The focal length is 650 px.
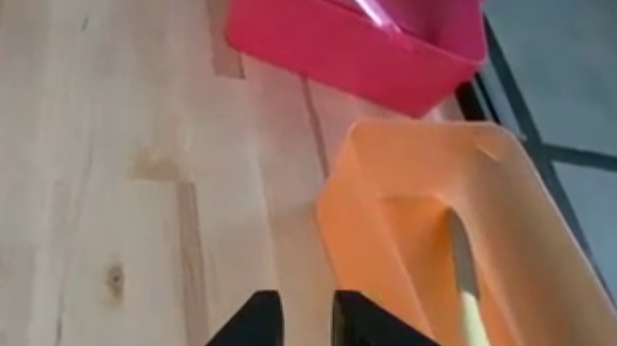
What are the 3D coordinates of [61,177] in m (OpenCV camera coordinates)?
(-0.137, 0.002, 0.355)

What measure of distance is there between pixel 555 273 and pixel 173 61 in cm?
27.8

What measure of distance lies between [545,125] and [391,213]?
1.88 meters

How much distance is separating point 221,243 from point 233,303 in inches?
1.50

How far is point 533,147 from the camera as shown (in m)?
2.08

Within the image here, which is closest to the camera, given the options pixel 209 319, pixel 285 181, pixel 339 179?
pixel 209 319

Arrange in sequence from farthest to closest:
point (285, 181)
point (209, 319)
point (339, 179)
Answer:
point (285, 181), point (339, 179), point (209, 319)

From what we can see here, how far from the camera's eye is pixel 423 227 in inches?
17.40

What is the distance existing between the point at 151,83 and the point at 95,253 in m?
0.14

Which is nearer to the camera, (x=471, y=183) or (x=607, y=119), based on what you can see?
(x=471, y=183)

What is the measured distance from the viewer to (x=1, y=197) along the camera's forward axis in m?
0.33

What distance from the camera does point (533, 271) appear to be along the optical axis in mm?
409

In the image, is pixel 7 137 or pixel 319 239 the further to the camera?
pixel 319 239

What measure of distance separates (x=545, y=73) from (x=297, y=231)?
2181 mm

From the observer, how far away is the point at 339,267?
0.38 meters

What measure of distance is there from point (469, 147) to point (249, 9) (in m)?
0.17

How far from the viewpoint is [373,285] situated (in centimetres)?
34.7

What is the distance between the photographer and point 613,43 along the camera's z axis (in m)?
2.73

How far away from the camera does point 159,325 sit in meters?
0.32

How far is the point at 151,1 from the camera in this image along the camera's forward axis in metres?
0.48

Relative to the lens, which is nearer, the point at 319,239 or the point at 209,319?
the point at 209,319

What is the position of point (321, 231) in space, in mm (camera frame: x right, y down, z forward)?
(7, 36, 404)

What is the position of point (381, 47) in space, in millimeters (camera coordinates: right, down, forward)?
(49, -86, 462)
